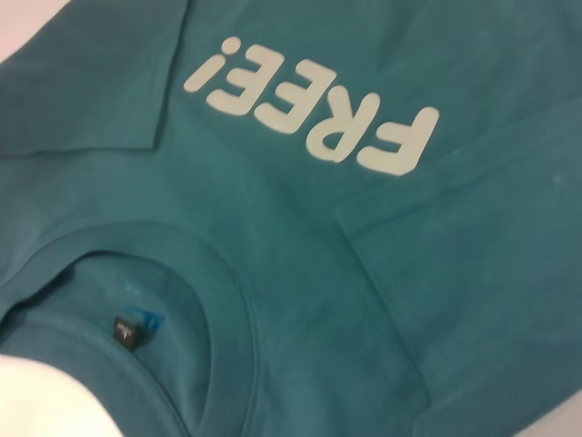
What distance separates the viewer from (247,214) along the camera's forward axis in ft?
1.212

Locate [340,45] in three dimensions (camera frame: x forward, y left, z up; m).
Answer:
(0.412, -0.033, 0.132)

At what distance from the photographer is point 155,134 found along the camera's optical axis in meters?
0.414

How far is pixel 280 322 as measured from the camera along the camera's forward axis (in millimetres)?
331

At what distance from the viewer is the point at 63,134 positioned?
43.0 centimetres

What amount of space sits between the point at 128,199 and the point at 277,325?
147 millimetres

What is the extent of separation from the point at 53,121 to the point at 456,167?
31.0 cm

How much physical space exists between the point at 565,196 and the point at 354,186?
0.128m

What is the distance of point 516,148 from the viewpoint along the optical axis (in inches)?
14.03

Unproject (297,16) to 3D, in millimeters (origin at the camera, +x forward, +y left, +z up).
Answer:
(434, -1, 161)

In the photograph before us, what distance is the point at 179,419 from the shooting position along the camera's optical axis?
319 millimetres

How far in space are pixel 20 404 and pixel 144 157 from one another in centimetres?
18.3

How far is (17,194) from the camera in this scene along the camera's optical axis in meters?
0.415

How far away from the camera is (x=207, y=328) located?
34.0cm
